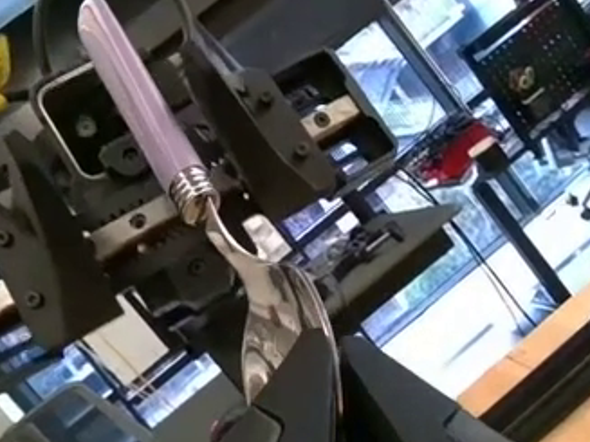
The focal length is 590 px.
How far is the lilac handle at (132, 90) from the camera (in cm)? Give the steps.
True size: about 1.1 cm
Opposite edges: (114, 102), (151, 80)
Size in pixels = sqrt((151 - 114)^2 + (102 - 80)^2) = 43 px
Distance = focal length * true size / size in pixels = 590 * 1.1 / 43 = 15.1 cm
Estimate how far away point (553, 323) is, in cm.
71.1
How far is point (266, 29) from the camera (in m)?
3.341
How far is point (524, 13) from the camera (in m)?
2.103
